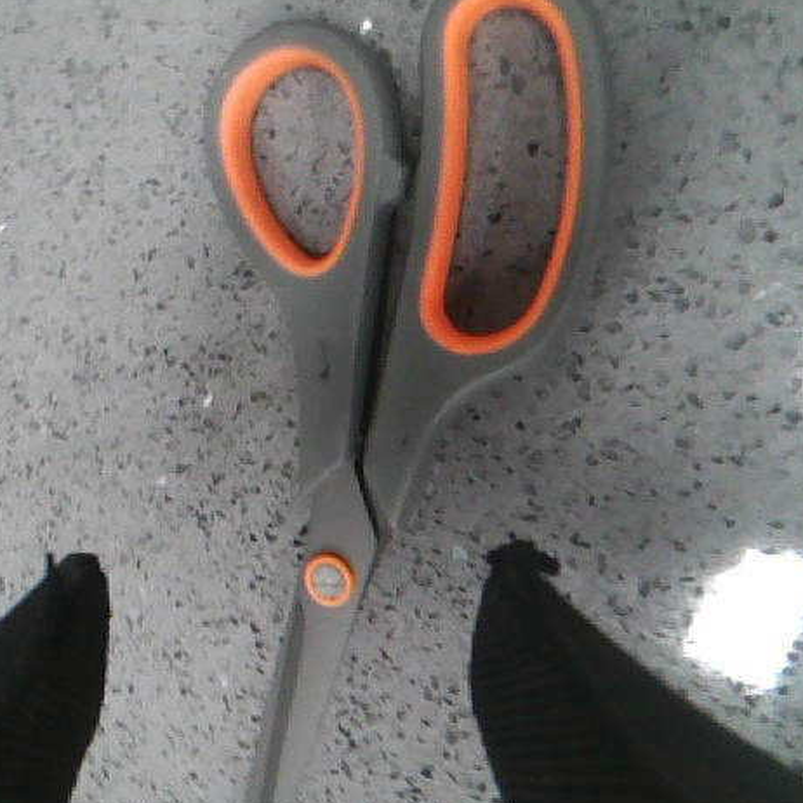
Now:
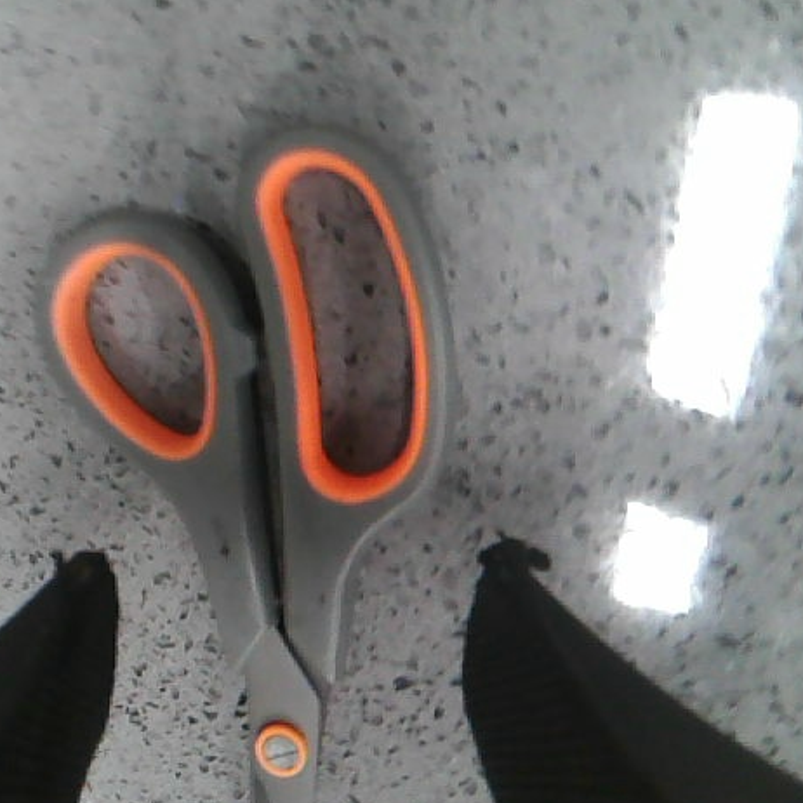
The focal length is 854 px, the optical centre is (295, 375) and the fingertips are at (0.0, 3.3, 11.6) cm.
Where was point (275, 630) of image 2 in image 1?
[352, 465]
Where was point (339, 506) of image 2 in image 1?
[446, 354]
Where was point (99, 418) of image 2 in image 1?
[239, 223]
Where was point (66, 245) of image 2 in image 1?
[250, 45]
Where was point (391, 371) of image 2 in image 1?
[533, 238]
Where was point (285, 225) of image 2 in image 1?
[466, 58]
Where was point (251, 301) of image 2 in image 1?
[412, 137]
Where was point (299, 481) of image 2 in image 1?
[413, 316]
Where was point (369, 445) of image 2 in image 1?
[490, 309]
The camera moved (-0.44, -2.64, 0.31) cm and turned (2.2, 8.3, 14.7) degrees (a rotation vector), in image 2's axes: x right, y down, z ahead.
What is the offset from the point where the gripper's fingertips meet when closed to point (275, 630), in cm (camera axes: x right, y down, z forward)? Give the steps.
In image 1: (352, 465)
Lens distortion: small
With the camera's turn undone = (352, 465) rotated by (-2.2, -8.3, -14.7) degrees = (255, 496)
Shift in y = 496 − 630 = -134 px
Pixels from centre = 496 − 375 = 121 px
Depth = (focal length × move down − pixels from centre × move ahead) ÷ shift = (854 × (-2.64) − 121 × 0.31) ÷ (-134) = (-2254.56 − 37.51) ÷ (-134) = -2292.07 ÷ (-134) = 17.1 cm
Right of the camera = (x − centre x) × depth ÷ focal length = (275 − 295) × 17.1 ÷ 854 = -0.4 cm
Down from the camera = (y − centre y) × depth ÷ focal length = (630 − 375) × 17.1 ÷ 854 = 5.1 cm
From the fingertips = (right, down, depth) − fingertips = (-0.4, 5.1, 17.1) − (0.0, 3.3, 11.6) = (-0.4, 1.8, 5.5) cm
Between the fingers? no
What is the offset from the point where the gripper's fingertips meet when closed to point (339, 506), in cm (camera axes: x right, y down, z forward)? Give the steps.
In image 1: (446, 354)
Lens distortion: small
With the camera's turn undone = (446, 354) rotated by (-2.2, -8.3, -14.7) degrees = (316, 365)
Shift in y = 365 − 506 = -141 px
Pixels from centre = 365 − 375 = -10 px
Depth = (focal length × move down − pixels from centre × move ahead) ÷ shift = (854 × (-2.64) − (-10) × 0.31) ÷ (-141) = (-2254.56 − (-3.1)) ÷ (-141) = -2251.46 ÷ (-141) = 16.0 cm
Right of the camera = (x − centre x) × depth ÷ focal length = (339 − 295) × 16.0 ÷ 854 = 0.8 cm
Down from the camera = (y − centre y) × depth ÷ focal length = (506 − 375) × 16.0 ÷ 854 = 2.5 cm
From the fingertips = (right, down, depth) − fingertips = (0.8, 2.5, 16.0) − (0.0, 3.3, 11.6) = (0.8, -0.8, 4.4) cm
Between the fingers? no
